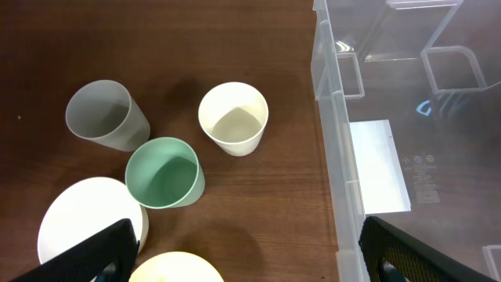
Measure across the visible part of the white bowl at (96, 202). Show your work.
Real size ~ 12.1 cm
Edges: (41, 224), (145, 209)
Apparent size = sqrt((145 - 41)**2 + (224 - 209)**2) = 105 px
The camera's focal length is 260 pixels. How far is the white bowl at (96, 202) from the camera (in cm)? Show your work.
Depth = focal length * real size / apparent size = 260 * 12.1 / 105 = 30.0 cm
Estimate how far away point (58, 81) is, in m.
0.417
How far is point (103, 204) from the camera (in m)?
0.329
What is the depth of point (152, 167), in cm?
31.4
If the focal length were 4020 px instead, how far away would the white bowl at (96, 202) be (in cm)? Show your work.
Depth = focal length * real size / apparent size = 4020 * 12.1 / 105 = 463.3 cm
